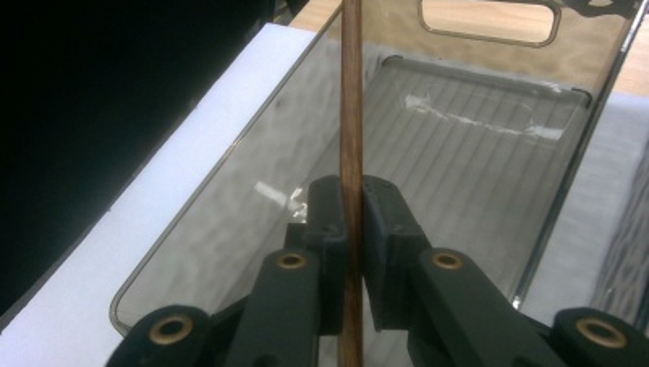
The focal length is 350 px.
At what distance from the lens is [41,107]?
0.665m

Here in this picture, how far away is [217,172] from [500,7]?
0.638 feet

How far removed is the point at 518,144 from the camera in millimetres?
222

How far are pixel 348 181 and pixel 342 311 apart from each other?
0.107ft

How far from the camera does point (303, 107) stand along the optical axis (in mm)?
233

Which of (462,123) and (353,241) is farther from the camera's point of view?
(462,123)

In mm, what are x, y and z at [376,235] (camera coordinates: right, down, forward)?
(11, 11, 77)

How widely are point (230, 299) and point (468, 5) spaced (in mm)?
246

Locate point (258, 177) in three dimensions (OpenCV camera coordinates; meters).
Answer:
(-0.042, -0.004, 0.223)

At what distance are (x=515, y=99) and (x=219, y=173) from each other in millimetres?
199

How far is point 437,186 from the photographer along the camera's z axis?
8.89 inches

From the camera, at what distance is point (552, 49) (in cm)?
21.6

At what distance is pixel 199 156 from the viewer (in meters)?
0.312

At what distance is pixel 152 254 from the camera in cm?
17.7

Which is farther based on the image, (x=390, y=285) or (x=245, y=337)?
(x=390, y=285)

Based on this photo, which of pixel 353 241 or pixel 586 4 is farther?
pixel 586 4

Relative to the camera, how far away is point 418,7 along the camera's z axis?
24.3 centimetres

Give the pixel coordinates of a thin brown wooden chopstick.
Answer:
(350, 105)
